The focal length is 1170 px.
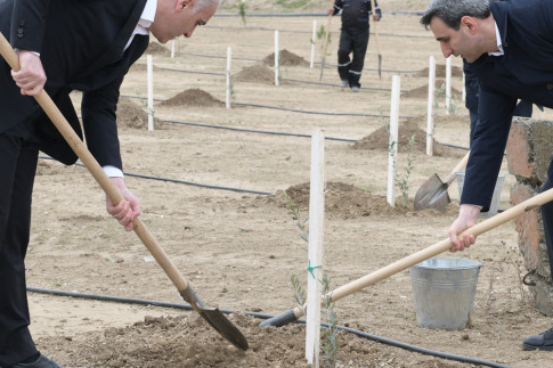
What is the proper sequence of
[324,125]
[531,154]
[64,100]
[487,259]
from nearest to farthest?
[64,100] < [531,154] < [487,259] < [324,125]

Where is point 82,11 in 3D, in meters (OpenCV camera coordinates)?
(-0.70, -0.62, 4.22)

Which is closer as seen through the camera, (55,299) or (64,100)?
(64,100)

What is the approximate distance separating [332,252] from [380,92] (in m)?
10.2

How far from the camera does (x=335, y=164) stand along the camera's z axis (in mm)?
10832

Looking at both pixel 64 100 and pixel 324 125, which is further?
pixel 324 125

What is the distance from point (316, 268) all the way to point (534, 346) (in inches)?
49.6

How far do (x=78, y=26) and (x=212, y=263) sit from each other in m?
3.02

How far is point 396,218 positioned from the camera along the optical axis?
27.3ft

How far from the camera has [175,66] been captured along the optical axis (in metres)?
20.5

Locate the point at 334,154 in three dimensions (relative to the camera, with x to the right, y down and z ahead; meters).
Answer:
(0.57, -0.29, 11.47)

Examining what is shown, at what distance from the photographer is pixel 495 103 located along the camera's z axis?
4.98 meters

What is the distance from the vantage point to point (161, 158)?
1115 cm

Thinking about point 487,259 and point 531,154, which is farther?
point 487,259

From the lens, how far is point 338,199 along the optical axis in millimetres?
8656

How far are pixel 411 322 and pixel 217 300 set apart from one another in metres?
1.06

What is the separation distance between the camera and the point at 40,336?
5447 mm

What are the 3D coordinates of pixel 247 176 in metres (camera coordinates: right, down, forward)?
(-0.25, -0.07, 10.24)

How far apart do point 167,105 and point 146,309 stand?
9.31 meters

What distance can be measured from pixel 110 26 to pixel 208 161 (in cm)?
682

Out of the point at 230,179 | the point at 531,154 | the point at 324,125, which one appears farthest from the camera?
the point at 324,125

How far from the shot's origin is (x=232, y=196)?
932 cm

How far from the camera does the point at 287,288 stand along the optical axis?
6374 millimetres
